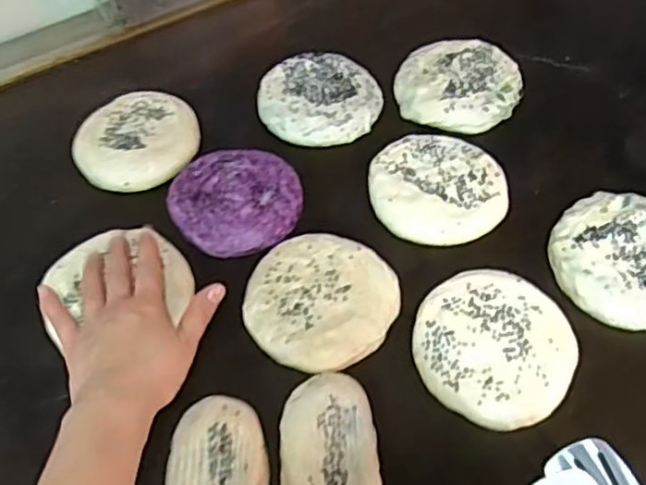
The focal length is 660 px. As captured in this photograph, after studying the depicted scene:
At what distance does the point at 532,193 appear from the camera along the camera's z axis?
1.993 ft

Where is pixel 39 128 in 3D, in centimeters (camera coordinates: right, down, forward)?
(-29.6, -11.9, 68.7)

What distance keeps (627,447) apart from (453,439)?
12.4cm

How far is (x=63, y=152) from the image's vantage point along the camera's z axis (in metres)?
0.67

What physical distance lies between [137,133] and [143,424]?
0.32m

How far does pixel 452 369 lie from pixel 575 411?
0.10m

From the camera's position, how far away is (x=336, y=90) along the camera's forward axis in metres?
0.67

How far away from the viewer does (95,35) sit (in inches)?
30.59

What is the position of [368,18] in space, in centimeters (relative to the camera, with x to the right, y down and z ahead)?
(5.5, -27.0, 79.7)

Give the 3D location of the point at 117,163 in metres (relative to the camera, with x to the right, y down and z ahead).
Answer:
(-0.195, -0.075, 0.625)

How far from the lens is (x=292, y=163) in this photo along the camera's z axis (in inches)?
25.34

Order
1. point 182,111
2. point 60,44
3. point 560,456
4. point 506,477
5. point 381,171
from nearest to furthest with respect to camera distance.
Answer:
point 560,456
point 506,477
point 381,171
point 182,111
point 60,44

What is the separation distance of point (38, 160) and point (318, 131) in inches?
11.17

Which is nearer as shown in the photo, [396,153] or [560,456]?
[560,456]

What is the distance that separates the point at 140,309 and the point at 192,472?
0.12 meters

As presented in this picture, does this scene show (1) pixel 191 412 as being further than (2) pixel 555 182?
No

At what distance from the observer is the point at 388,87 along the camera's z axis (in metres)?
0.70

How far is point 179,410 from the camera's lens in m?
0.48

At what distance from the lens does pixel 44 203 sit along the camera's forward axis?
0.63m

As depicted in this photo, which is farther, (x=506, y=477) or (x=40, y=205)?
(x=40, y=205)

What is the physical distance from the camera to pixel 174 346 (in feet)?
1.55

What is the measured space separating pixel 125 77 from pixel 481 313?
1.569ft

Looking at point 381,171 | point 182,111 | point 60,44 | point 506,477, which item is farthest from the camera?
point 60,44
